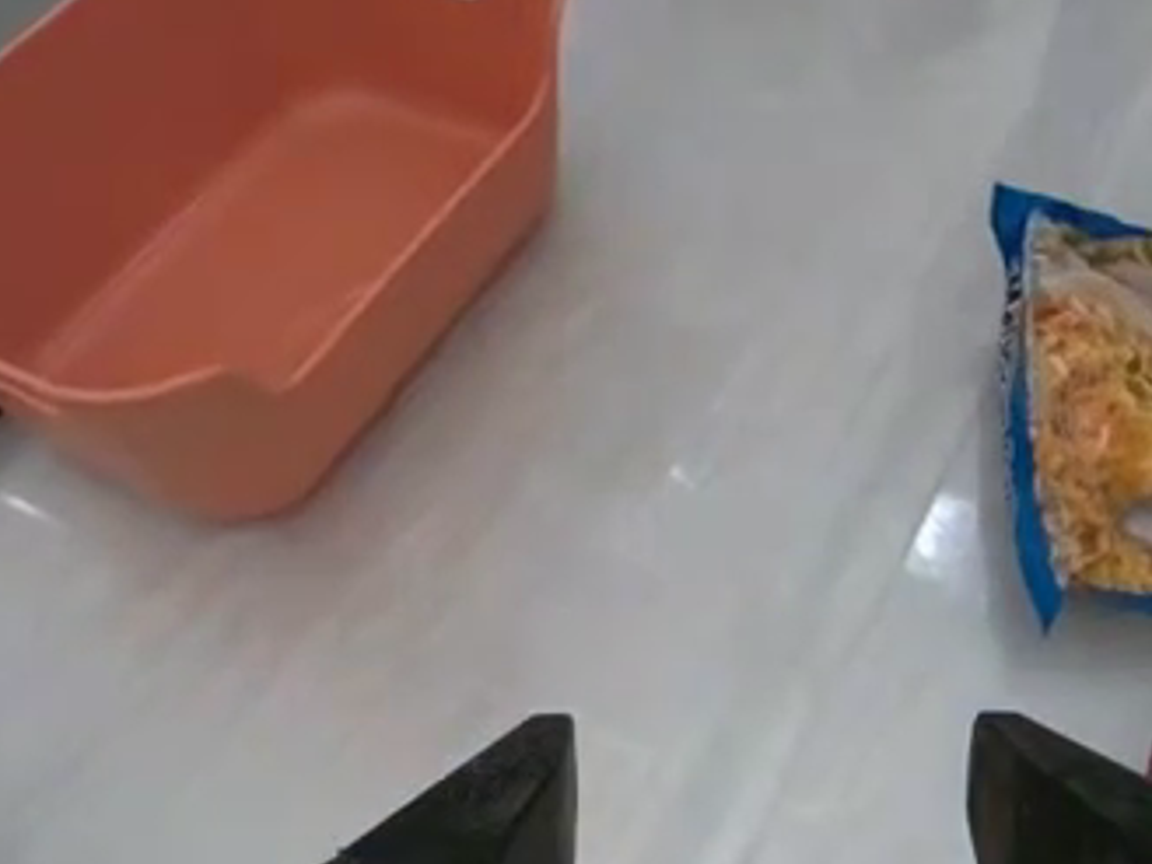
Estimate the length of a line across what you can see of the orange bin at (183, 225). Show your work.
Real size ≈ 15.0 cm
Opposite edges: (60, 7), (446, 326)
Size in the image = √((446 - 60)² + (326 - 7)²) = 501 px
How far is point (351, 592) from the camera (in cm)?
32.4
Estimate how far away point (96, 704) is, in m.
0.31
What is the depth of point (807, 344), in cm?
35.7
